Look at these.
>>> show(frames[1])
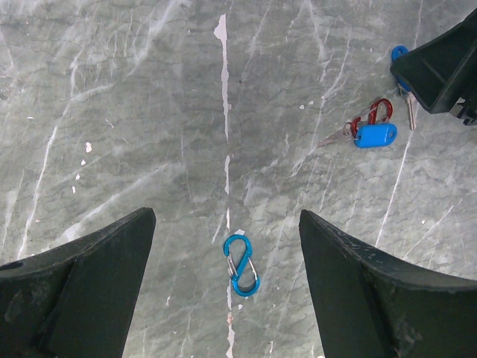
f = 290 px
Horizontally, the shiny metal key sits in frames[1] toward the right.
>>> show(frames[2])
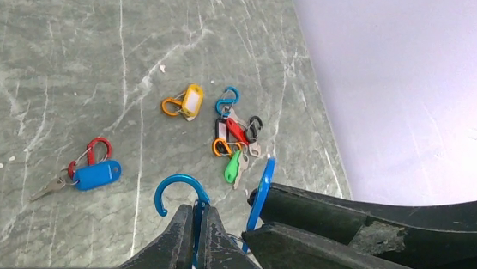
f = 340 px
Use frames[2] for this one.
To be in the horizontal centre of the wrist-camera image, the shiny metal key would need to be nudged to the right.
